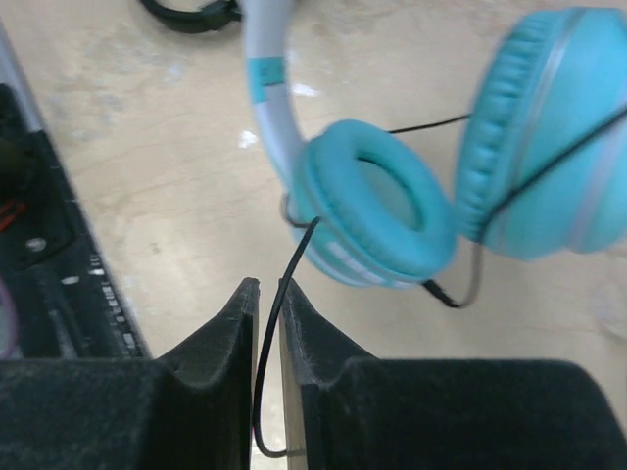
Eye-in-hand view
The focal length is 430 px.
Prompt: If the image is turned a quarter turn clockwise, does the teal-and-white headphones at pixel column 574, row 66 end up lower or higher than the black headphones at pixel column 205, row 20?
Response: lower

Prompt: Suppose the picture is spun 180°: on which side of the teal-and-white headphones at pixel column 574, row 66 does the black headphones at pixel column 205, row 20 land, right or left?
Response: right

